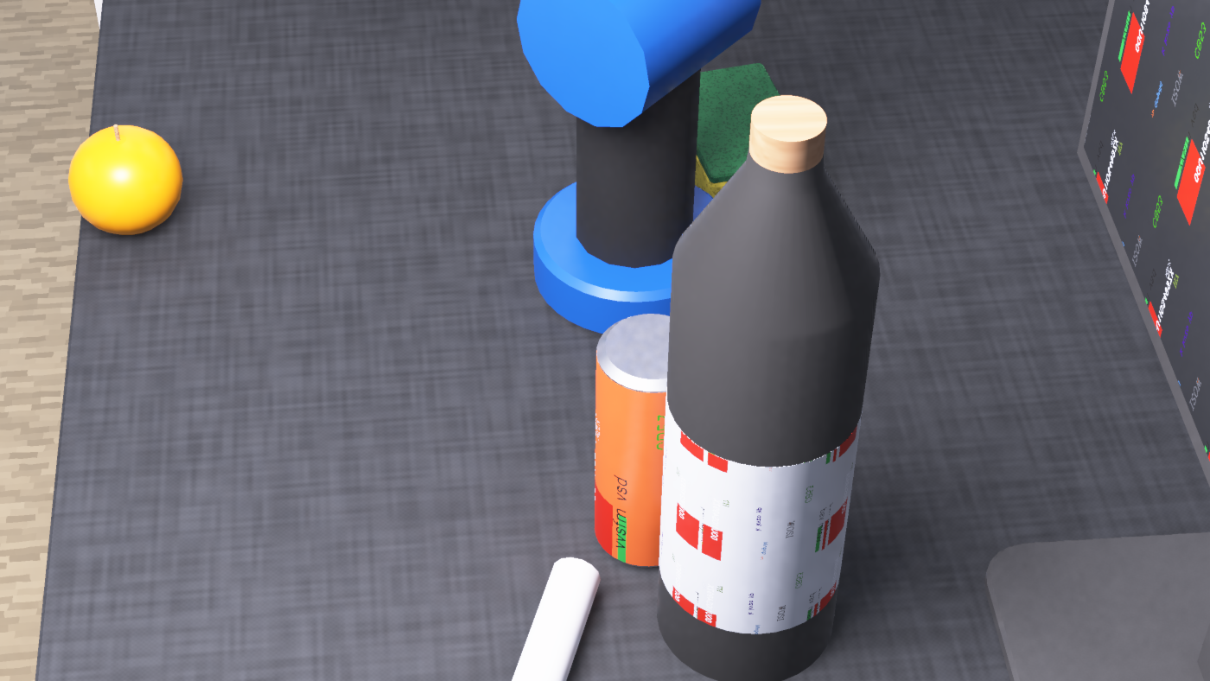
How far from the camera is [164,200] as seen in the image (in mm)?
1232

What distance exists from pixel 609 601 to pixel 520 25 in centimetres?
30.2

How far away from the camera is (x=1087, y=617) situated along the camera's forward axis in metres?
1.04

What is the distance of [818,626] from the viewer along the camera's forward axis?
1.01 metres

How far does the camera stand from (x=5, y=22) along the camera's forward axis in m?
2.71

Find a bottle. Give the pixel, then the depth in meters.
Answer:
(763, 407), 0.890 meters

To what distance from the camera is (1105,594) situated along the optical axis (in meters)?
1.05

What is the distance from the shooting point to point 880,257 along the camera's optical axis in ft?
4.10

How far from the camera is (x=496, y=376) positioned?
3.854ft

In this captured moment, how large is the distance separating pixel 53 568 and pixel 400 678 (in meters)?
0.19

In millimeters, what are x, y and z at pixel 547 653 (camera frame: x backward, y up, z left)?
(-1003, -149, 27)

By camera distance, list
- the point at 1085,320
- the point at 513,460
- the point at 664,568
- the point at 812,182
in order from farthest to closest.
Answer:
the point at 1085,320 > the point at 513,460 > the point at 664,568 > the point at 812,182

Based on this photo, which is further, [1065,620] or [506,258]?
[506,258]

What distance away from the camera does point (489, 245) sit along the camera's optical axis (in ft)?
4.12

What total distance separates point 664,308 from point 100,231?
1.136 feet

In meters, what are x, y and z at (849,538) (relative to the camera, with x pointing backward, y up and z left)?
(-1.091, -0.102, -0.126)

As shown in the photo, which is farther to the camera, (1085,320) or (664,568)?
(1085,320)

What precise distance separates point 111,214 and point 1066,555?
0.57 meters
